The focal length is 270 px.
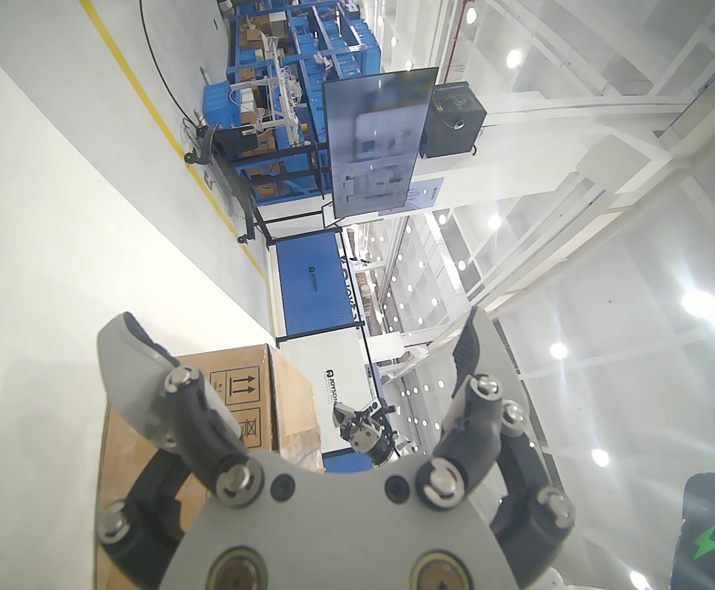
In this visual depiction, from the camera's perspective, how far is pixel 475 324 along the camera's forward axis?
0.105m

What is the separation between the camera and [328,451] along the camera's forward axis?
2865 millimetres

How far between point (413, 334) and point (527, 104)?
4308 millimetres

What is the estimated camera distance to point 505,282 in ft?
14.702

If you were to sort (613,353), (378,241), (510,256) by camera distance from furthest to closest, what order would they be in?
(378,241) → (510,256) → (613,353)

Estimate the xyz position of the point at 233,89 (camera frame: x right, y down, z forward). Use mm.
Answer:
(-1051, -2043, 2491)

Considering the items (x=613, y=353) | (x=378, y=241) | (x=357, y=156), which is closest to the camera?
(x=357, y=156)

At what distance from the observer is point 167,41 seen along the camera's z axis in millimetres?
1780

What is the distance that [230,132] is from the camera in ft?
6.761

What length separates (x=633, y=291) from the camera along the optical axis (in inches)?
132.20

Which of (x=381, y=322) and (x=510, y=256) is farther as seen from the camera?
(x=381, y=322)

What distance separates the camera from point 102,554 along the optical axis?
19.3 centimetres

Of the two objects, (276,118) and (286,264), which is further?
(286,264)

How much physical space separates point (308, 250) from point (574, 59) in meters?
4.170

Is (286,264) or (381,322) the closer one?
(286,264)

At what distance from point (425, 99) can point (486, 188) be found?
2.133 metres

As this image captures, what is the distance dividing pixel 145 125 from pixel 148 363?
1985mm

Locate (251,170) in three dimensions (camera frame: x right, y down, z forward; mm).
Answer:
(-923, -1325, 2708)

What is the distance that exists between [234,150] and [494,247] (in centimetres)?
442.3

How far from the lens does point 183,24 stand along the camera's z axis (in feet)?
6.898

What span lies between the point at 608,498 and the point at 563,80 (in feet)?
18.824

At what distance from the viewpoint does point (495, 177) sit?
3.467 metres

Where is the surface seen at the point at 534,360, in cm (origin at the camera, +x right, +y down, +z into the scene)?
(337.9, 105.0, 456.2)
